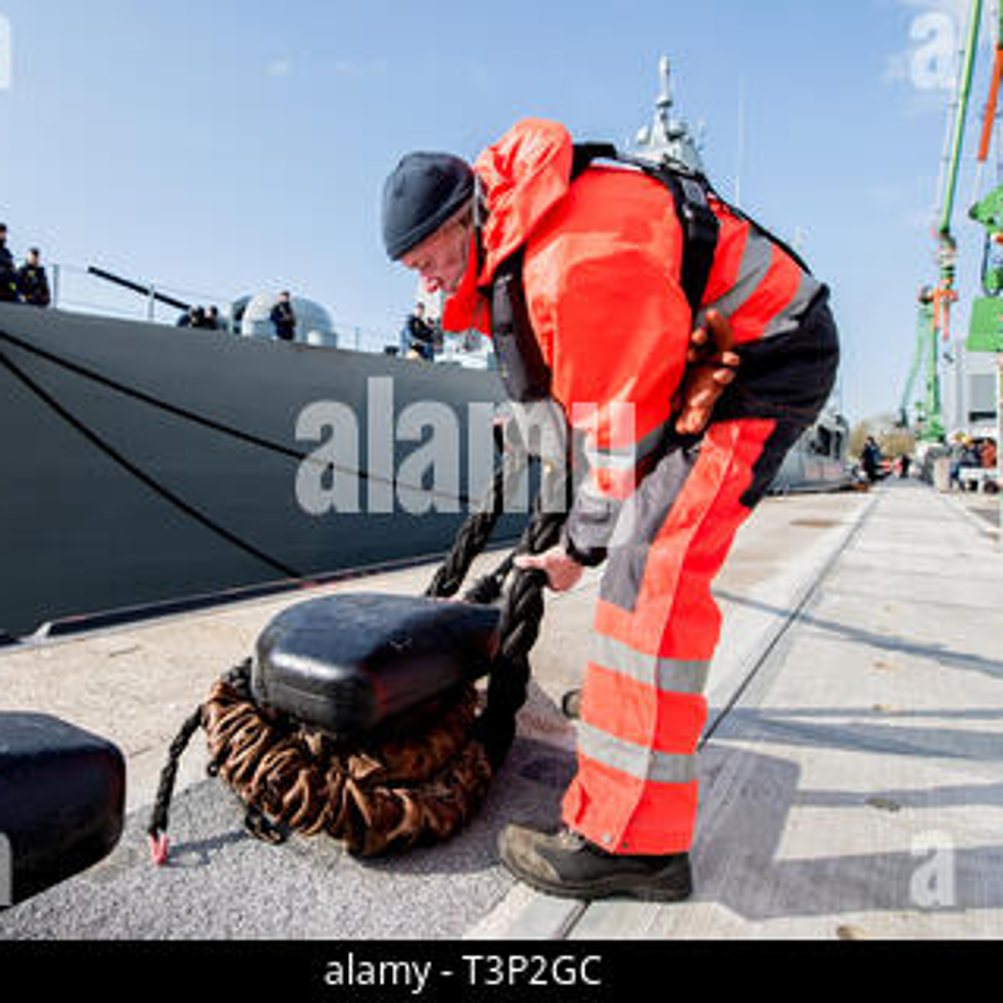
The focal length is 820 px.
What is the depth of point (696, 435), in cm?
141.9
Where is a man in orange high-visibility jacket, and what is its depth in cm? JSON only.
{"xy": [630, 454], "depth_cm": 134.8}
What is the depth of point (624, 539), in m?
1.386
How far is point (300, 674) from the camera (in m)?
1.385
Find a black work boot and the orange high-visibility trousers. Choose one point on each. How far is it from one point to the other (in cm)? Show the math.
Black work boot: at (592, 869), depth: about 131.9 cm
Orange high-visibility trousers: at (664, 639), depth: about 131.7 cm
Offset across the image: about 38.7 cm
Depth offset = 131.9 - 131.7 = 0.2 cm
Distance = sqrt(offset across the image^2 + depth offset^2) = sqrt(38.7^2 + 0.2^2) = 38.7 cm
